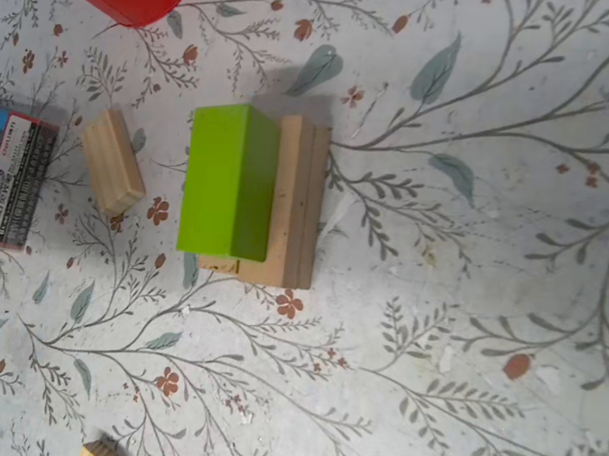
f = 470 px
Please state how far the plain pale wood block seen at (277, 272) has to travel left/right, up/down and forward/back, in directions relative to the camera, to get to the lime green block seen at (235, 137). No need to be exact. 1 in left, then 2 in up, then 1 in back.
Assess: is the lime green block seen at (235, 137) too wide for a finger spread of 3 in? No.
